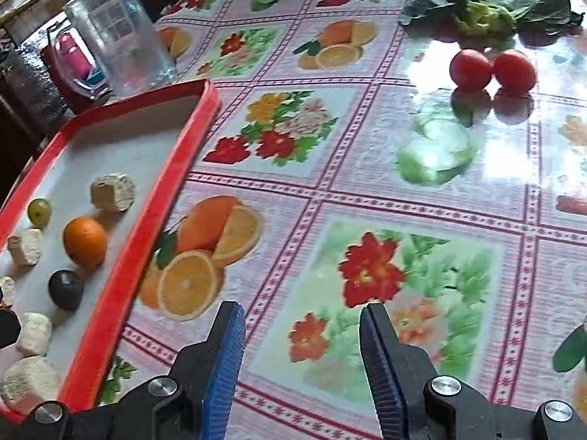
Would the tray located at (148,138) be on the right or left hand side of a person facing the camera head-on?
Right.
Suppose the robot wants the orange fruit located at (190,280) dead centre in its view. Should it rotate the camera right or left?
Left.
